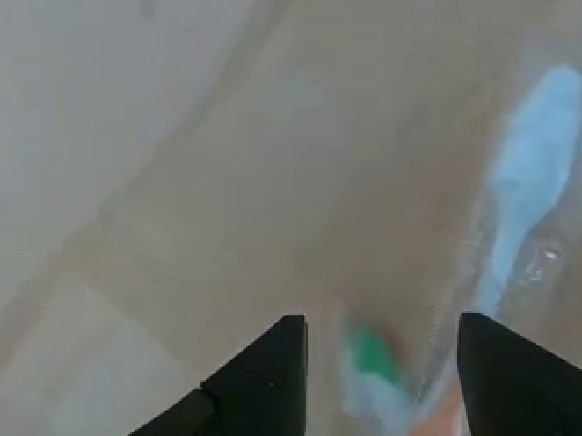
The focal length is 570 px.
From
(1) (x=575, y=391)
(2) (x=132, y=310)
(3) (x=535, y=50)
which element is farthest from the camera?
(2) (x=132, y=310)

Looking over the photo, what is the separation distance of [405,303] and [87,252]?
0.083 meters

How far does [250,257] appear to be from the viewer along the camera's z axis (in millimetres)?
144

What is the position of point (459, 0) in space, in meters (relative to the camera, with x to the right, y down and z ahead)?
(0.039, -0.051, 0.131)

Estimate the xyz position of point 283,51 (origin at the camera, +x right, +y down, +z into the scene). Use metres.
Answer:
(-0.001, -0.040, 0.139)

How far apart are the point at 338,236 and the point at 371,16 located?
53 millimetres

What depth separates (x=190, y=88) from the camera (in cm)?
14.4

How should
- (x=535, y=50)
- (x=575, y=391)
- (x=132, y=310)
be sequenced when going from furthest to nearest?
(x=132, y=310) → (x=535, y=50) → (x=575, y=391)

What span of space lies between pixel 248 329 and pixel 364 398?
1.33 inches

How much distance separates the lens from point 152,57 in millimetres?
145

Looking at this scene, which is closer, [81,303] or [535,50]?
[535,50]

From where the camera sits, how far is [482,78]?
0.132m

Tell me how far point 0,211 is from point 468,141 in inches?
4.81

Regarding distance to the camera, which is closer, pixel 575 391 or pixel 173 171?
pixel 575 391

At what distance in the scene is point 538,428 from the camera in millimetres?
71

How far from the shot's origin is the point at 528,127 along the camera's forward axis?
13.0cm

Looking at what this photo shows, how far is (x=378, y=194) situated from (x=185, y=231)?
1.96 inches

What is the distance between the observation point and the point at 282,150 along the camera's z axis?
141 mm

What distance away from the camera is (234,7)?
14.1 centimetres

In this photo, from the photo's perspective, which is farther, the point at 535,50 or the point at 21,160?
the point at 21,160

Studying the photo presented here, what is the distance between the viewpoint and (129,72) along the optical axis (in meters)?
0.147

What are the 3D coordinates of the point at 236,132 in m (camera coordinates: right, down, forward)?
(-0.013, -0.021, 0.143)

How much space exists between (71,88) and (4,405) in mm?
88
